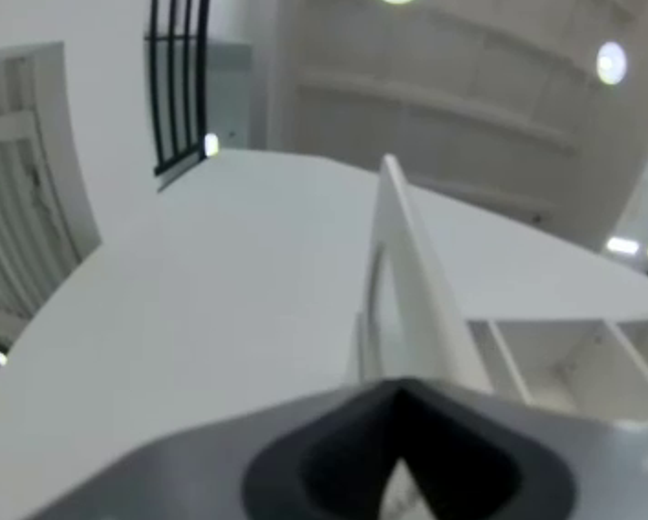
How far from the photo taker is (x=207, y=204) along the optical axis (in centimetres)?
137.1

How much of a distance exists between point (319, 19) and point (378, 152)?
229.9 cm

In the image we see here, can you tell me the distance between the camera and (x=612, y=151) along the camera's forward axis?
3.130m

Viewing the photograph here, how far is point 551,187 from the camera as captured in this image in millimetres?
4347

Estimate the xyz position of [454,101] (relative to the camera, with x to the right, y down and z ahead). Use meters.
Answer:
(2.020, -2.617, 3.727)

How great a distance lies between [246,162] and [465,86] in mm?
3840

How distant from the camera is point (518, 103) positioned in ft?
11.882

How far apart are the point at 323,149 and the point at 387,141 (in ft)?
3.595

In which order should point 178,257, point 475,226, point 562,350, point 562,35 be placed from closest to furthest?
point 562,350, point 178,257, point 475,226, point 562,35

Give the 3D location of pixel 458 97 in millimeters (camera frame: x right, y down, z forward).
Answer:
(2076, -2681, 3693)

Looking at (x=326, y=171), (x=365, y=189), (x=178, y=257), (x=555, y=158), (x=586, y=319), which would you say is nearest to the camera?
(x=586, y=319)

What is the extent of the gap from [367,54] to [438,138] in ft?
6.127

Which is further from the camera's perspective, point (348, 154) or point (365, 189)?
point (348, 154)

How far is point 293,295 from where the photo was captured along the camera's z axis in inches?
35.08

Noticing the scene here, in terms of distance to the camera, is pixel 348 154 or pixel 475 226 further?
pixel 348 154

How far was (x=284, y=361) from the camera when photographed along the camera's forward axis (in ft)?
2.283

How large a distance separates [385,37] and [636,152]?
4.825 metres

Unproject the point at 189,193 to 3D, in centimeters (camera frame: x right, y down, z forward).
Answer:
(-73.2, -34.6, 146.2)

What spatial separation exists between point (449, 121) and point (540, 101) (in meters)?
1.838

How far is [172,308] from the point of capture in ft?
2.684

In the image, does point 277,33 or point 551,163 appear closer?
point 277,33

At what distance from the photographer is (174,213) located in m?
1.283

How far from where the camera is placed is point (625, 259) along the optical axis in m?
3.557
